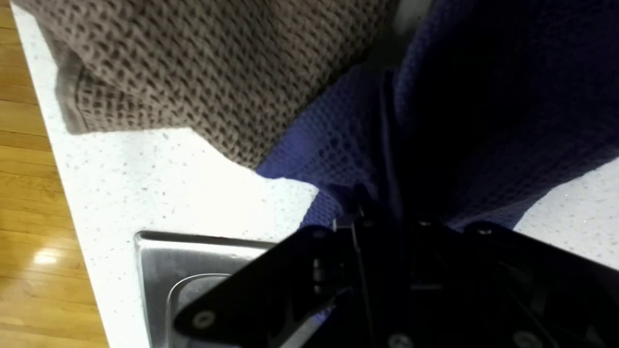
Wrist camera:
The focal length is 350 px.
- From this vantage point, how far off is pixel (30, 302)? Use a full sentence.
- The range from the camera to pixel (30, 302) is 1735mm.
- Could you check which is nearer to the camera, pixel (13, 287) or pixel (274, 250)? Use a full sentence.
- Of pixel (13, 287) and pixel (274, 250), the shallower in depth is pixel (274, 250).
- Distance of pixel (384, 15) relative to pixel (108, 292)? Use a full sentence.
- The distance separating pixel (108, 292) and pixel (384, 15) is roughly 294mm.
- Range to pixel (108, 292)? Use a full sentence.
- Pixel (108, 292) appears at a camera distance of 289mm.
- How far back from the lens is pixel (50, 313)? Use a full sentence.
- Pixel (50, 313) appears at a camera distance of 1767mm.
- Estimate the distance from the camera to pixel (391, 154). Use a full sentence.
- From the look of it, pixel (391, 154) is 142mm from the camera.
